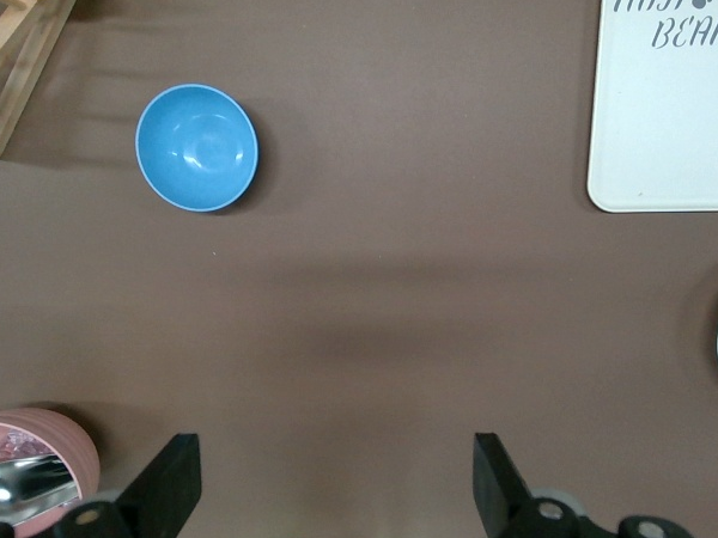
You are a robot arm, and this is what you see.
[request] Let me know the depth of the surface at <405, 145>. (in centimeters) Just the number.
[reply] 53.5
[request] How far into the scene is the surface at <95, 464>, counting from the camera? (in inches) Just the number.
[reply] 23.8
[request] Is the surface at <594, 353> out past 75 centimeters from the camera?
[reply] no
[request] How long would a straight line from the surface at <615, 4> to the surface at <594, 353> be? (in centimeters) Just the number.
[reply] 40.0
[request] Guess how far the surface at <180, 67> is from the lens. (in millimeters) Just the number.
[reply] 533
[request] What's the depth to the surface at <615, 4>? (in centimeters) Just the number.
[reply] 48.7
